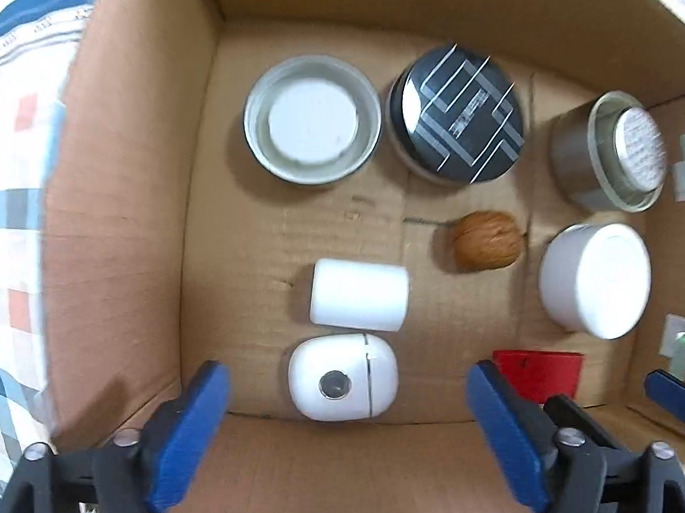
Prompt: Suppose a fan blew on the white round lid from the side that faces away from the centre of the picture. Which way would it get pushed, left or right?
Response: left

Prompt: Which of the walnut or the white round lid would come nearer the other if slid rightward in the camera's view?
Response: the walnut

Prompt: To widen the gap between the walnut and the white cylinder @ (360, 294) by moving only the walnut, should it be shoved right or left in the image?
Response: right

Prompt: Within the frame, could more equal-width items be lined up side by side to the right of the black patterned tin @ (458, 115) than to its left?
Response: no

